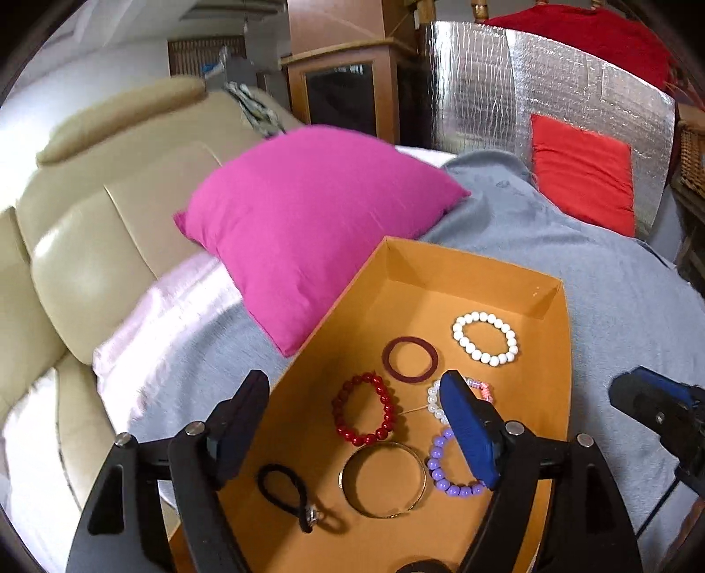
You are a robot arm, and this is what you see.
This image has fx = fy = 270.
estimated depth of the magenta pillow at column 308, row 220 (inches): 10.9
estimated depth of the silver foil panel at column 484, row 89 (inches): 25.2
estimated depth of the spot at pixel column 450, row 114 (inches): 30.6
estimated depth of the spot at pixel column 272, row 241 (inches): 10.5
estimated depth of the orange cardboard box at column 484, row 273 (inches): 10.1
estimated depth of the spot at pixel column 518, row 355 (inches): 8.8
